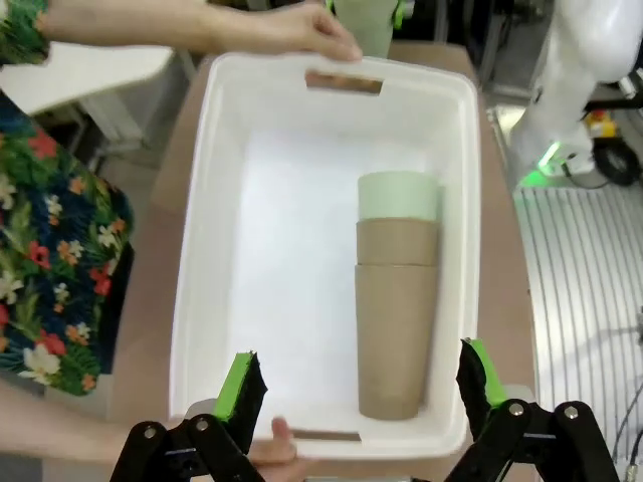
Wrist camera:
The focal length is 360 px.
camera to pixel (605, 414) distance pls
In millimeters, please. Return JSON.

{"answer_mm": 473}

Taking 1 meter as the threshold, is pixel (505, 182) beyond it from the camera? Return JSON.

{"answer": false}

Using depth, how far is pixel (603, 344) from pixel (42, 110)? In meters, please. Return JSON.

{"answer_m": 1.565}

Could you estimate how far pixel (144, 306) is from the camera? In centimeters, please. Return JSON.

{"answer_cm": 50.0}

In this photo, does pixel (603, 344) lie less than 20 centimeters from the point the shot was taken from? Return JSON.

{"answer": false}

